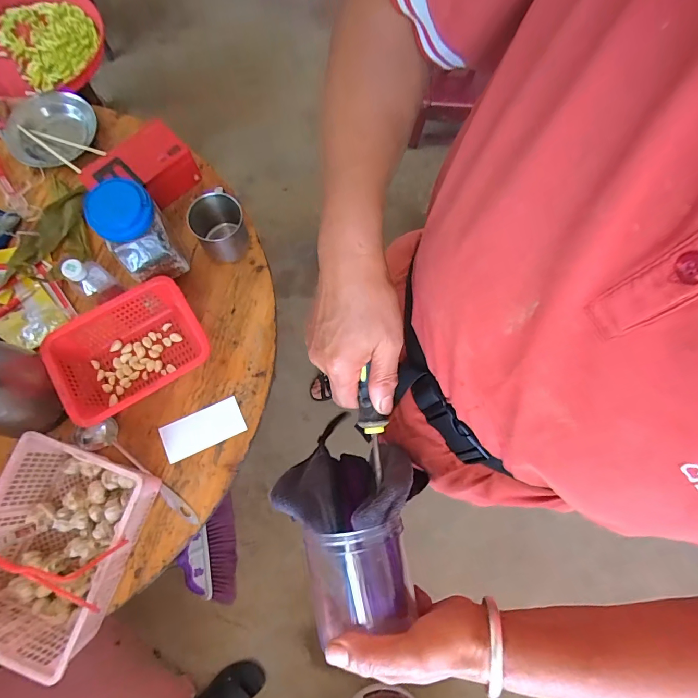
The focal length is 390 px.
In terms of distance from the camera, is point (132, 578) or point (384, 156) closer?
point (384, 156)

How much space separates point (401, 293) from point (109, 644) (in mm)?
1314

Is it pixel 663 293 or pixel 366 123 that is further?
pixel 366 123

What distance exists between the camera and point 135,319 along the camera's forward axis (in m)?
0.72

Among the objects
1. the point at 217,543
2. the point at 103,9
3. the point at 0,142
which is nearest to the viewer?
the point at 0,142

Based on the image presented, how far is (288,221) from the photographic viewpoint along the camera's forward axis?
1.59 meters

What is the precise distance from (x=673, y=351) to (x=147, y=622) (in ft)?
4.75

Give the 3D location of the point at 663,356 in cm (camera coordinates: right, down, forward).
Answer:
(14.0, 0.4, 17.6)

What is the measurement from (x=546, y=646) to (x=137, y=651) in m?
1.28

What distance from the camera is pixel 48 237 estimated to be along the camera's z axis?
0.77 m

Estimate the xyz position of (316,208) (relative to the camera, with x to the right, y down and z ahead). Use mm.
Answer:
(-137, -571, 1598)

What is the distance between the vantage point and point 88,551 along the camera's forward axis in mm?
604

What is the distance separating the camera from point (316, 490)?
34.9cm

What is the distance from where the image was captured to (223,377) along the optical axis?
730mm

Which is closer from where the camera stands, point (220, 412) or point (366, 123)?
point (366, 123)

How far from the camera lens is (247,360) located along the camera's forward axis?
74.1cm

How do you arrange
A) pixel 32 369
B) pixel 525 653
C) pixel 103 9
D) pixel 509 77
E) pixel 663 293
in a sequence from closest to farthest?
pixel 663 293
pixel 509 77
pixel 525 653
pixel 32 369
pixel 103 9

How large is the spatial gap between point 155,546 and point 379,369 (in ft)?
1.93

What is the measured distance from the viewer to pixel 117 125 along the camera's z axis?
2.737ft

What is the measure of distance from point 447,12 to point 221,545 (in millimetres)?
1319

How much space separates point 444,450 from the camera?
1.203 feet

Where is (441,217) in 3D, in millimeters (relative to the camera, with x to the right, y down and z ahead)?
(61, -86, 260)

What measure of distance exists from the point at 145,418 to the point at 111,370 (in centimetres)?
11.2
